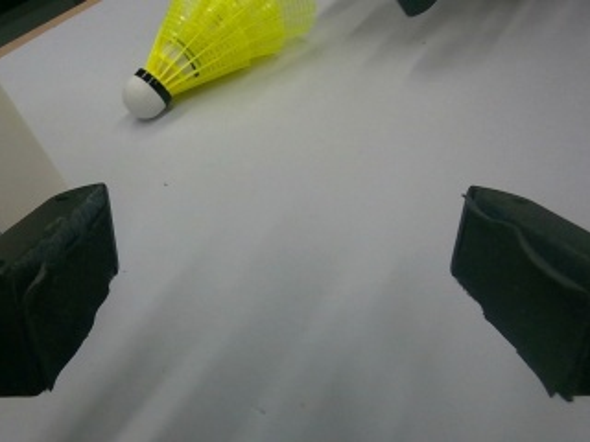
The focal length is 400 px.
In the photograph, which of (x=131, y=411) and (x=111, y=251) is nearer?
(x=111, y=251)

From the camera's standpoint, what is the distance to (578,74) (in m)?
0.226

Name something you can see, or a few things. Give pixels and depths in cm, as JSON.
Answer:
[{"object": "shuttlecocks", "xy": [224, 43], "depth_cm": 24.6}]

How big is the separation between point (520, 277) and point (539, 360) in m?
0.015

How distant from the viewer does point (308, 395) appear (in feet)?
0.422

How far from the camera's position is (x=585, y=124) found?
7.85 inches

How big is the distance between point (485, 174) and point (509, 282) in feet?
0.379

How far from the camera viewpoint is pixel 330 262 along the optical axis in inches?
6.39

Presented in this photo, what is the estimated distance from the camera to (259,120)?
9.25 inches

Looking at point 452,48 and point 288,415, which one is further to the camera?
point 452,48

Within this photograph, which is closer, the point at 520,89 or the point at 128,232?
the point at 128,232

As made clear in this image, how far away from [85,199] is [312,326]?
0.297ft

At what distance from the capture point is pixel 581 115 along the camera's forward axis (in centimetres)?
20.4

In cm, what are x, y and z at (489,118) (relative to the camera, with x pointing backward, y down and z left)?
(-21.0, -5.2, -9.7)

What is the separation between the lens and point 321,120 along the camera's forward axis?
0.747 feet

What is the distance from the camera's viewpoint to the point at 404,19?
0.304 meters

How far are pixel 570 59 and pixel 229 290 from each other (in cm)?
22.8

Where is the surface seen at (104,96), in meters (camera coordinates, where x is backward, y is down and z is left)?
(-0.282, -0.092, 0.141)
